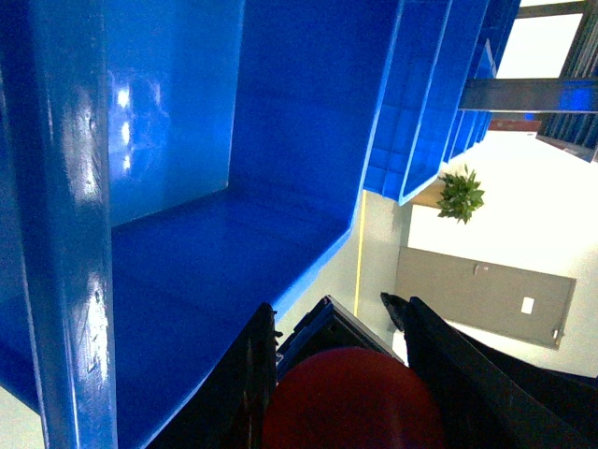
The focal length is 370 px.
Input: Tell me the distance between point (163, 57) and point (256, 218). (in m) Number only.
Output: 0.177
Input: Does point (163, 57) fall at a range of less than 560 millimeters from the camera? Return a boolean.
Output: True
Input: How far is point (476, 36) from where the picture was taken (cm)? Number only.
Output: 73.0
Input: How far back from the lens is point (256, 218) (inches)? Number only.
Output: 15.7
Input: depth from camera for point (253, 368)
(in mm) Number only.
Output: 69
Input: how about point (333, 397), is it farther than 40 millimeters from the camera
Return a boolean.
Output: True
